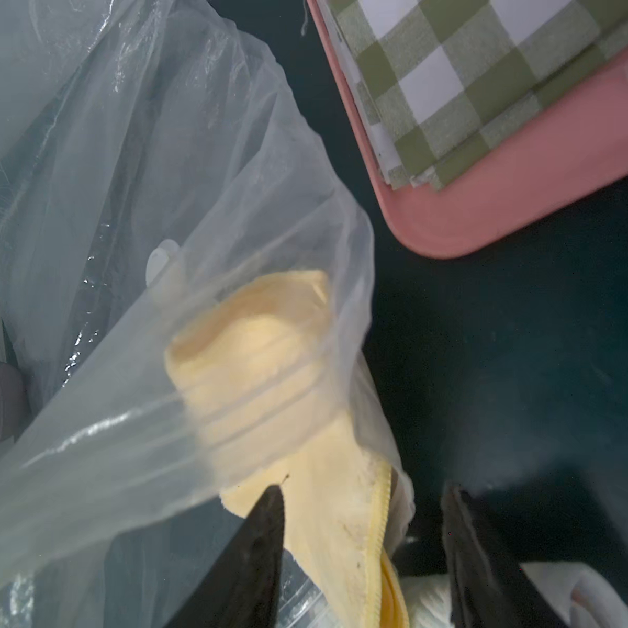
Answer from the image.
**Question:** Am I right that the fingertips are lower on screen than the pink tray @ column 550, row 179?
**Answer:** Yes.

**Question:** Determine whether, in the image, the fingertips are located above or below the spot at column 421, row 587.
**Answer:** Above.

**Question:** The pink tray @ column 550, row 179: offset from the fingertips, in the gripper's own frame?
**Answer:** Right by 3.3 inches / up by 2.7 inches / forward by 3.6 inches.

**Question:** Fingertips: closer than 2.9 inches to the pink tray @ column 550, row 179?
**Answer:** No.

